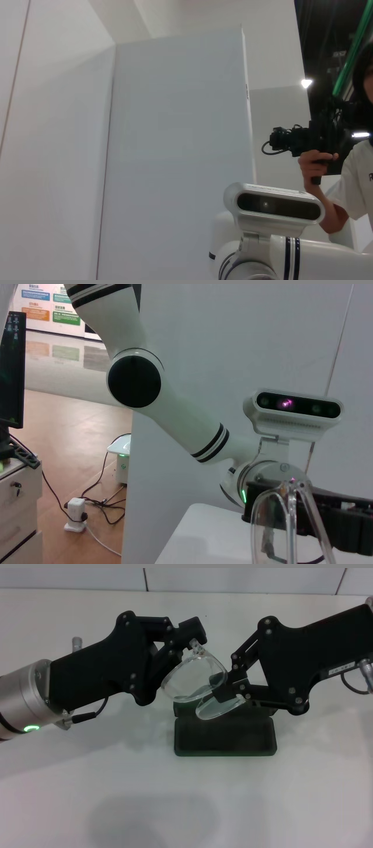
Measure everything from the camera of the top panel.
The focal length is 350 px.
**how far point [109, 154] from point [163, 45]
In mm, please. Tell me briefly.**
Around 358 mm, point to point.

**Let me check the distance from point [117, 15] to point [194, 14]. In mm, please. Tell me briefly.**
Looks like 1339 mm.

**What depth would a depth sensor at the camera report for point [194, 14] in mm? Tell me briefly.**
Its depth is about 2373 mm.

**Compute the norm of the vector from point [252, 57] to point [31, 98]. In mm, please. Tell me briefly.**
Roughly 1802 mm in a straight line.

